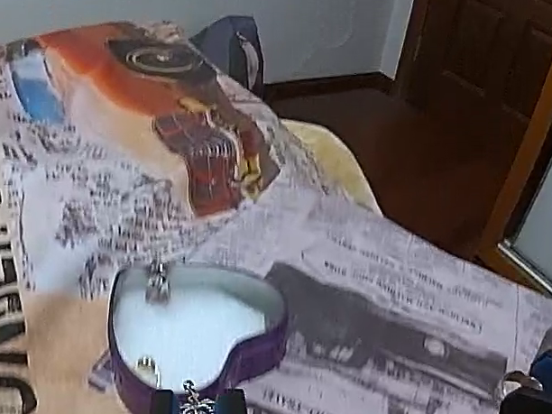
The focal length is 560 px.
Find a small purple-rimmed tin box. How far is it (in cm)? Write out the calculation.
Location: (211, 327)
Edge pixels: (108, 340), (286, 340)
Span in pixels = 286 - 108 = 178 px
Real span: about 9.4 cm
Distance from the camera = focal length * real span / span in pixels = 560 * 9.4 / 178 = 29.6 cm
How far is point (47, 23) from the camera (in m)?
1.356
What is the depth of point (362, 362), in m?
0.303
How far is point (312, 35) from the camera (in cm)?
187.7
